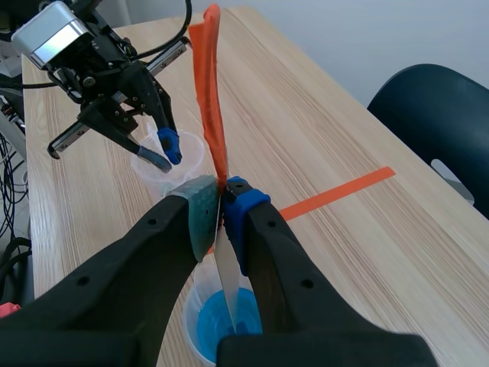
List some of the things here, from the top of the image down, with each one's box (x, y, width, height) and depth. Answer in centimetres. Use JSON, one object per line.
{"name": "dark green chair", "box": [368, 64, 121, 155], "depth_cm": 52.6}
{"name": "orange tape strip", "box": [280, 167, 115, 54], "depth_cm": 46.6}
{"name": "clear plastic cup", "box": [182, 264, 80, 102], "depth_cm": 30.8}

